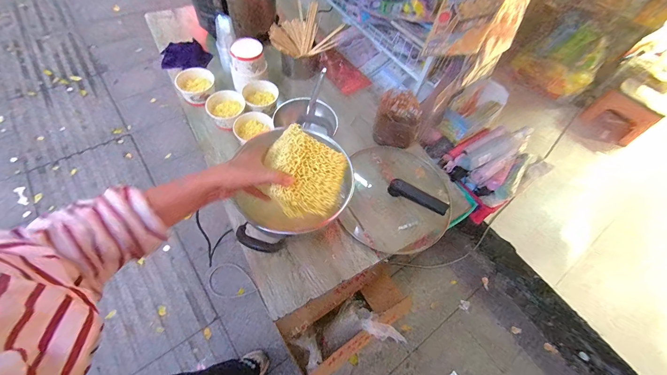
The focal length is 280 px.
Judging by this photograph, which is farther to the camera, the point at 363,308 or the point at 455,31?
the point at 363,308

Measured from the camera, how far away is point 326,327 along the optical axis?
43.49 inches

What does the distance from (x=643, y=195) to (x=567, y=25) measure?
1135 millimetres

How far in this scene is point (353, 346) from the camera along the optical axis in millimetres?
1002

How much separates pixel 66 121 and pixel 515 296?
2.76 m

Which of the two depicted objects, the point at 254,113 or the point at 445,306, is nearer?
the point at 254,113

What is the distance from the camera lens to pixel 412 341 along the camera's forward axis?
131.5 cm

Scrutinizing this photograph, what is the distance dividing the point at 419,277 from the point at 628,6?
1.92 m

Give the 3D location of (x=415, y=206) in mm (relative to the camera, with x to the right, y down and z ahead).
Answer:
(223, 50, 767)

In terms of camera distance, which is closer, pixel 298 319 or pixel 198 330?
pixel 298 319

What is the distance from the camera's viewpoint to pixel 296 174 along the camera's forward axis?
41.6 centimetres

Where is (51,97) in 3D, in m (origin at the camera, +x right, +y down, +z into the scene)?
(-1.836, -0.590, 1.846)

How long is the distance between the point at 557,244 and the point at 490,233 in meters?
0.29

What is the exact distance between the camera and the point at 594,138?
76.53 inches

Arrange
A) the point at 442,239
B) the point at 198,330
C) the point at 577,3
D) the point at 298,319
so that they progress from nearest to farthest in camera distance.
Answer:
the point at 298,319 < the point at 198,330 < the point at 442,239 < the point at 577,3

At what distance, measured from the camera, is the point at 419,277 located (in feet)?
4.92

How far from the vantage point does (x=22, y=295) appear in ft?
0.67

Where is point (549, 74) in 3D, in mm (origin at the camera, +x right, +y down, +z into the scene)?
(1449, -760, 1897)

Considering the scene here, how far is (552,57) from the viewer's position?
74.16 inches

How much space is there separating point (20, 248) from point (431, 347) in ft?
4.79

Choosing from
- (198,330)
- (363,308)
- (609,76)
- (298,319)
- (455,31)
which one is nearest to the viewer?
(455,31)

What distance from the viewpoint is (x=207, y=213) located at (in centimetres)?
143.4

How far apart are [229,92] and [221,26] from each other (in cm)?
19.0
